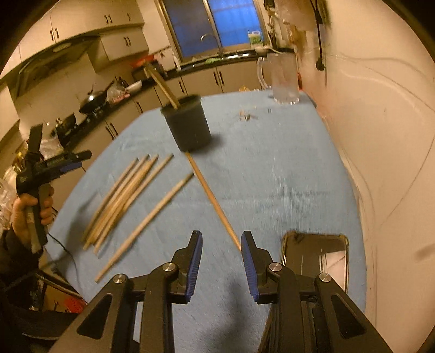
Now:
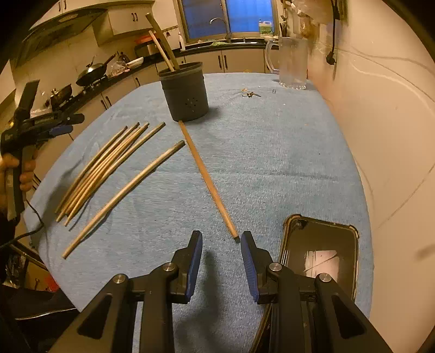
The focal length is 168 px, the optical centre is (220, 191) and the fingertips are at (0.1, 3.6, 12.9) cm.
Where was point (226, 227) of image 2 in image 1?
[236, 247]
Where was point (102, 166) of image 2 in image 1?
[120, 198]
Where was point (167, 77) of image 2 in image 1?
[170, 113]
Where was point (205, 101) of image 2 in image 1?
[207, 132]
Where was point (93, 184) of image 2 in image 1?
[115, 215]
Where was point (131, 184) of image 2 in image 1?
[151, 214]
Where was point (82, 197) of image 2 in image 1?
[106, 227]
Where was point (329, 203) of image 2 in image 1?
[322, 217]
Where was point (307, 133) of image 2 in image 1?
[301, 151]
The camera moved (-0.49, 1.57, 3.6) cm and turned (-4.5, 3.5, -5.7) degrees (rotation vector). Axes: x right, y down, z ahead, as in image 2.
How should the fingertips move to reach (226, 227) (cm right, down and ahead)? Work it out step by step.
In image 1: (236, 247)
Lens distortion: small
With the camera's turn undone = (236, 247) rotated by (4.5, -3.5, 5.7) degrees = (221, 233)
Parallax in y = 233 - 227 = 6 px, too small to triangulate
Depth: about 15.0 cm
Right of the camera = (x - centre x) * depth / focal length = (226 - 220) * 15.0 / 168 = 0.5 cm
Down from the camera = (y - centre y) * depth / focal length = (227 - 191) * 15.0 / 168 = 3.2 cm
Offset = (right, down, depth) - fingertips = (0.5, 3.2, 15.0) - (0.1, 3.6, 12.9) = (0.4, -0.4, 2.1) cm
Between the fingers? no
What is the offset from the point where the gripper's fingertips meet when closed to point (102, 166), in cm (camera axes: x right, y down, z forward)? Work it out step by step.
In image 1: (120, 198)
Lens distortion: too large to triangulate
Depth: about 23.0 cm
Right of the camera: about -20.1 cm
Down from the camera: about -4.3 cm
Offset = (right, down, depth) - fingertips = (-20.1, -4.3, 23.0) - (0.1, 3.6, 12.9) = (-20.2, -7.9, 10.1) cm
Between the fingers? no
